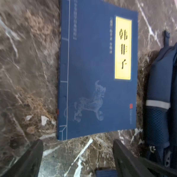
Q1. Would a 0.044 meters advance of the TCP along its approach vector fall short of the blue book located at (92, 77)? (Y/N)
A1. Y

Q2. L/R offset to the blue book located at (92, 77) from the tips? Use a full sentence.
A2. The lateral shift required before the jaws line up with the blue book located at (92, 77) is 0.023 meters to the right.

